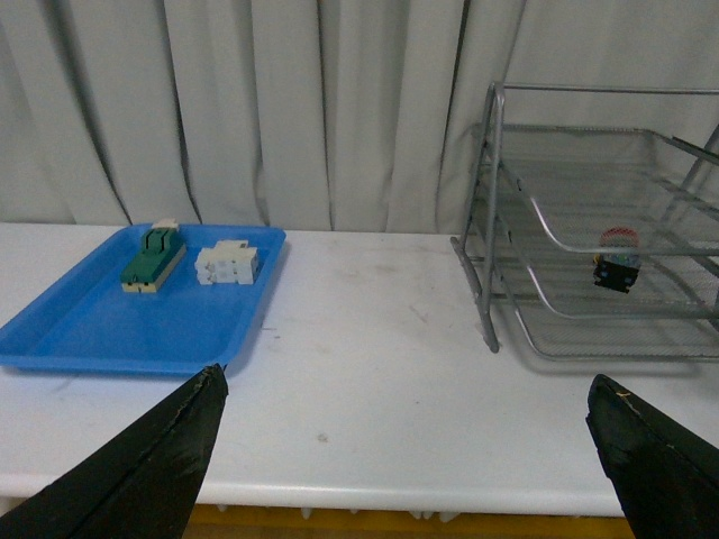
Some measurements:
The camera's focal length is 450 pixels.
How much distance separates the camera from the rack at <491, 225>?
50.1 cm.

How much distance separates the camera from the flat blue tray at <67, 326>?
52.8 cm.

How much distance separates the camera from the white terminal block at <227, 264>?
60.6 cm.

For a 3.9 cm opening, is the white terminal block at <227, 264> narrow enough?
Nope.

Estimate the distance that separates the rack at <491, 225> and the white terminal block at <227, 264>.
34.5 cm.

